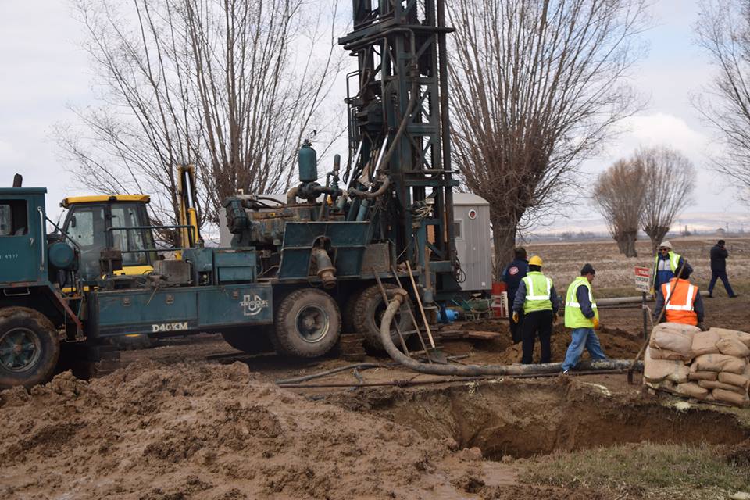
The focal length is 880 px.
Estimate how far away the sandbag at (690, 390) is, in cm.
971.9
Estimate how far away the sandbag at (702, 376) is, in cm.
954.7
